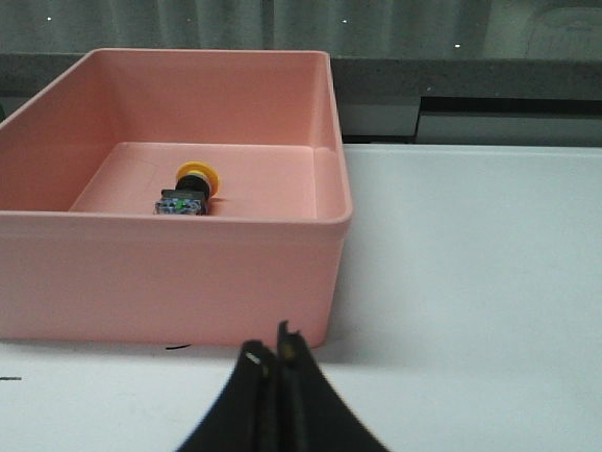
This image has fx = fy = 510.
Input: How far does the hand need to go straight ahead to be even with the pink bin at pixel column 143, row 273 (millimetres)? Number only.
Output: 165
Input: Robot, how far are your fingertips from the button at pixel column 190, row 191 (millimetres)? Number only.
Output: 324
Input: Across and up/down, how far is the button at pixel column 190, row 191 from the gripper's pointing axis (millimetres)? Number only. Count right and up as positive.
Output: -68, -42
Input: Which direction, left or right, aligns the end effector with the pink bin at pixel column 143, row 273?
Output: left
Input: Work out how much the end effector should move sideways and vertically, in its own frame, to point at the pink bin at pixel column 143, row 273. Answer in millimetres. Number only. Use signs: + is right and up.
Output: -73, -49
